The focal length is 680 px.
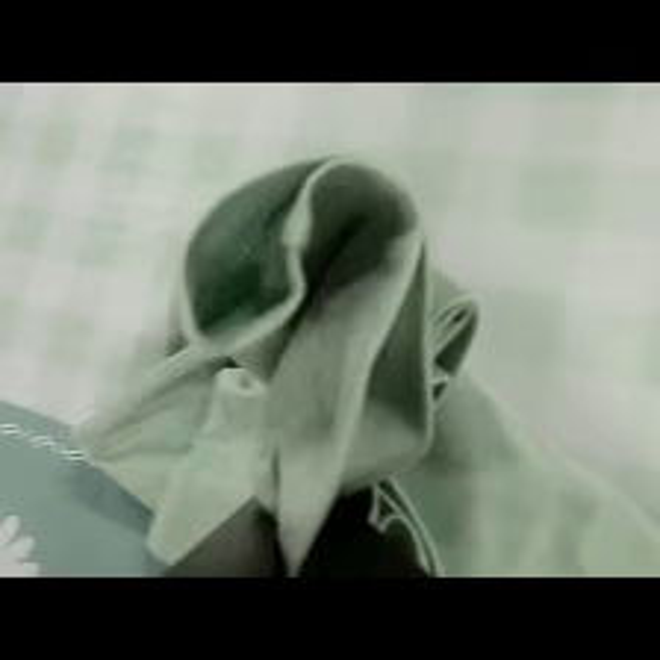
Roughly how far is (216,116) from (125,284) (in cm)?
14.1

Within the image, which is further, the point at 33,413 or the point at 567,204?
the point at 33,413

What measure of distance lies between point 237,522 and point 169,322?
33.1cm

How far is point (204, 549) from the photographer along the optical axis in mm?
143

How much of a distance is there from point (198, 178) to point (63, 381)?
18.3 cm

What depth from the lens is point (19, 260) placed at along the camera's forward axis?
558mm

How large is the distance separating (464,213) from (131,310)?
24.5 cm

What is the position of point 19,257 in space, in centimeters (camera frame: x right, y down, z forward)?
(-22.0, -9.1, 55.9)

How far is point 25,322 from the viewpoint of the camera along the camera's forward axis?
54.2 cm

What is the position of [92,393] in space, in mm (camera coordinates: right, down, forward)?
(-141, 19, 493)

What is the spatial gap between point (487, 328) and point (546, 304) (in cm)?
3.3

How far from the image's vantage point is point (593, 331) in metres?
0.349

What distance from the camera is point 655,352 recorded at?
1.096ft

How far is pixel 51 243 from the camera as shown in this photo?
546mm

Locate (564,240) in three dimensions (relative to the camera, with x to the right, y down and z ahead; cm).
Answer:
(15.1, -6.9, 36.8)

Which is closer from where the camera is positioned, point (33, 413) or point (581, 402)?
point (581, 402)

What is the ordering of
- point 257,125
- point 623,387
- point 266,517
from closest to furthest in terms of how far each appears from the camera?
point 266,517
point 623,387
point 257,125

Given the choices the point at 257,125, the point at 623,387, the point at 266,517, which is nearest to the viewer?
the point at 266,517

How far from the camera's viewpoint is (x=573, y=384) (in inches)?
13.61

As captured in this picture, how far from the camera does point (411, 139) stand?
0.425 metres

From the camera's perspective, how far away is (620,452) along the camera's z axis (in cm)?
32.8

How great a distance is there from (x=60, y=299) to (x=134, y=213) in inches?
3.53

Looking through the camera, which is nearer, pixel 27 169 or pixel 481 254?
pixel 481 254
